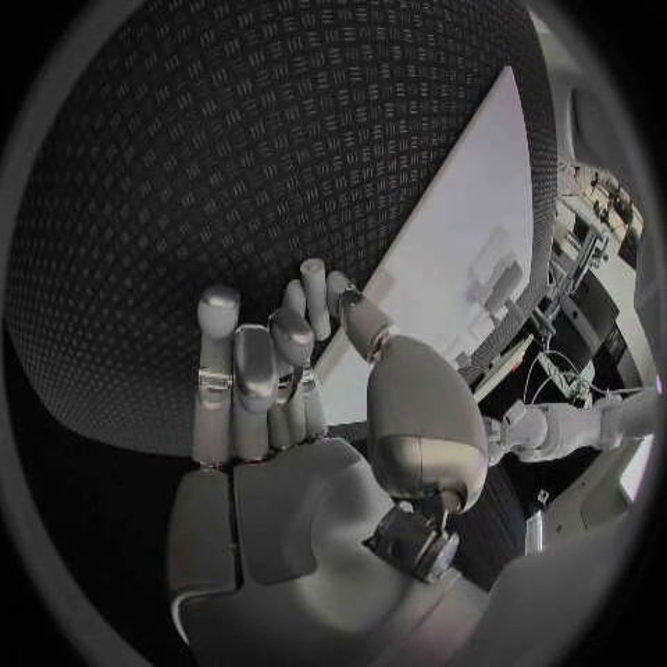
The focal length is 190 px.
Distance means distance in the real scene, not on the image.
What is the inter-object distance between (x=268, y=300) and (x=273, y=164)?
0.225 feet

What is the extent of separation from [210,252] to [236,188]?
0.033 m

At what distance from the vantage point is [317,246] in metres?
0.109

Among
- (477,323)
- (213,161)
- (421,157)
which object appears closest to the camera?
(213,161)

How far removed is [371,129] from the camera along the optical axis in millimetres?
75

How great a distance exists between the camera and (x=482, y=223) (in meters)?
0.128

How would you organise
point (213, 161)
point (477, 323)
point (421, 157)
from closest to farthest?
point (213, 161) → point (421, 157) → point (477, 323)

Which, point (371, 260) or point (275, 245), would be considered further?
point (371, 260)

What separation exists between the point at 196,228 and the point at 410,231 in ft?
0.438

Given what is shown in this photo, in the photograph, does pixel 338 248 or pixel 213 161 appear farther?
pixel 338 248

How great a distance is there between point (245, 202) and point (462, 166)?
0.470ft

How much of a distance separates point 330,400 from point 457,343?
0.728 ft

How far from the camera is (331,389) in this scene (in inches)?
8.57

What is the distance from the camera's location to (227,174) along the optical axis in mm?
70

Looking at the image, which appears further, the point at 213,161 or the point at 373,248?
the point at 373,248

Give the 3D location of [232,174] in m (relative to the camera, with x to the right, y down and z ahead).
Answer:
(-0.046, -0.061, 0.071)

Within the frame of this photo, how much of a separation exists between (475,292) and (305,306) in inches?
8.11

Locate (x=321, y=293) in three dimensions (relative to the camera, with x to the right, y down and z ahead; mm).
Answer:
(-4, -19, 114)

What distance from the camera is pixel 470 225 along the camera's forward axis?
5.01 inches

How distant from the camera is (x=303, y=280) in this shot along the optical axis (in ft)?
0.362

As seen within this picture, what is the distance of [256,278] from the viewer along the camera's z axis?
109mm

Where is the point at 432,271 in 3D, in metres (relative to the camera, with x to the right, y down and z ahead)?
(0.093, -0.043, 0.148)

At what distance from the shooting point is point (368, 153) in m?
0.083
